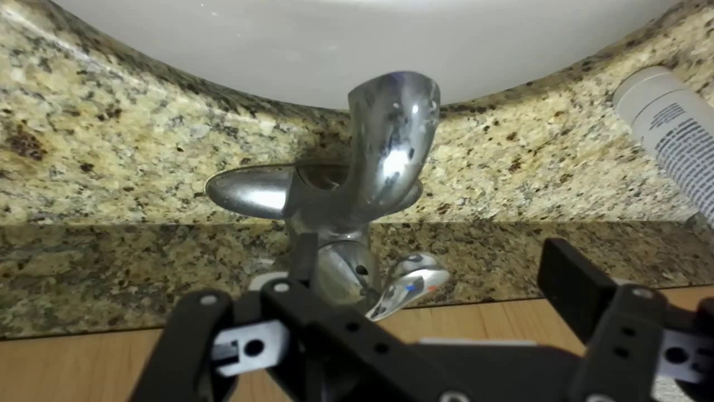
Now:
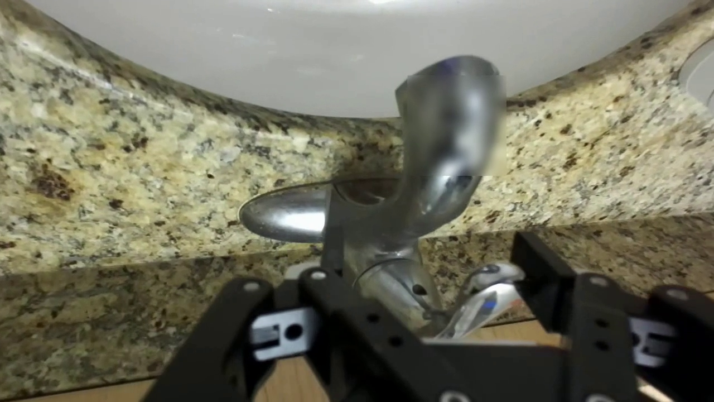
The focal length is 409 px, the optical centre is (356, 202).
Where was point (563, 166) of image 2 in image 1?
[509, 169]
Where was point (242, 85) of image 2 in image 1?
[216, 68]
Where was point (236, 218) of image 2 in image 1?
[203, 190]
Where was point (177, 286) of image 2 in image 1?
[141, 249]
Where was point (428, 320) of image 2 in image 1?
[363, 296]
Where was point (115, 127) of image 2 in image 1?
[90, 97]
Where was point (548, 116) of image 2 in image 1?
[495, 123]
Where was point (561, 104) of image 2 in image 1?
[508, 113]
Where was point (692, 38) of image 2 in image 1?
[625, 67]
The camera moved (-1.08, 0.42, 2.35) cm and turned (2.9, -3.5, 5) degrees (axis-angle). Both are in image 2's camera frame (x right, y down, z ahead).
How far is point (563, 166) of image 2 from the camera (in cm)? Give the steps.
Match in image 1: (509, 169)
Lens distortion: small
With the camera's turn undone = (509, 169) rotated by (-2.9, 3.5, -5) degrees = (535, 175)
Disparity in x = 535 - 563 = -28 px
Pixels from centre = 535 - 356 = 179 px
Depth = (focal length · move right - pixels from centre · move ahead) / disparity = (409 · (-1.08) - 179 · 2.35) / (-28) = (-441.72 - 420.65) / (-28) = -862.37 / (-28) = 30.8 cm
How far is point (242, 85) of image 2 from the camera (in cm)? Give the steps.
Match in image 1: (216, 68)
Lens distortion: small
With the camera's turn undone = (216, 68) rotated by (-2.9, 3.5, -5) degrees = (235, 104)
Disparity in y = 104 - 85 = 19 px
Pixels from centre = 104 - 202 = -98 px
Depth = (focal length · move down - pixels from centre · move ahead) / disparity = (409 · 0.42 - (-98) · 2.35) / 19 = (171.78 - (-230.3)) / 19 = 402.08 / 19 = 21.2 cm
